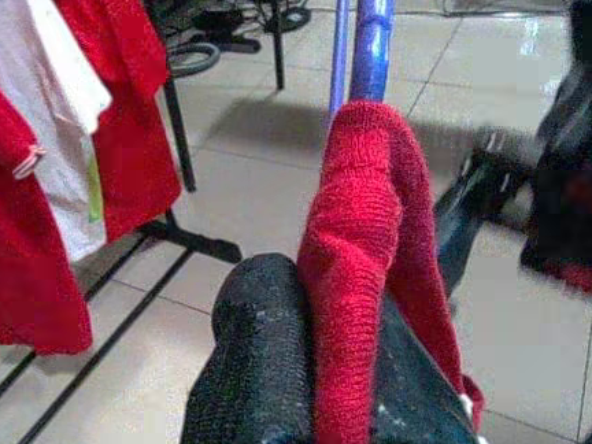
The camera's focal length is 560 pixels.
Where in the image do you see a red cloth, and how far from the camera (in inches)?
(356, 250), 2.8 inches
